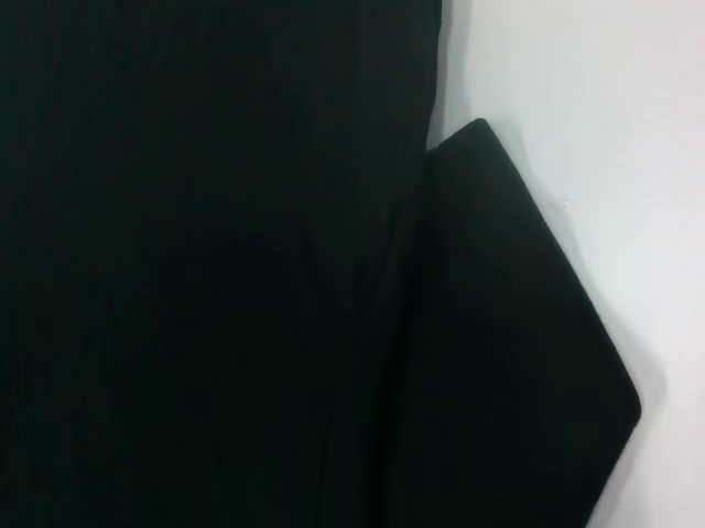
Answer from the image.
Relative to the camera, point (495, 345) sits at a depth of 208 mm.
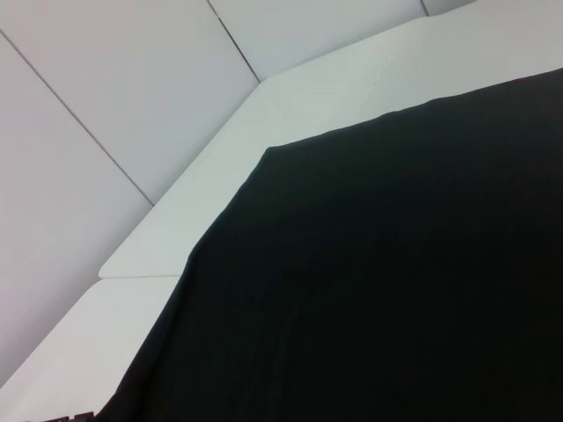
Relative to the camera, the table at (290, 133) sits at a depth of 867 mm.
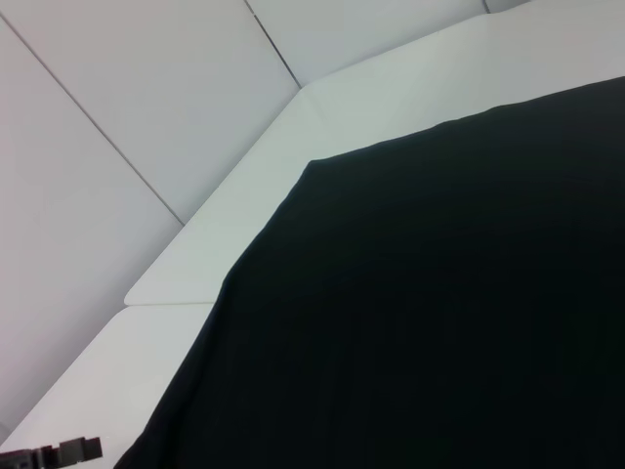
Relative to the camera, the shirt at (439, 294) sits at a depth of 484 mm.
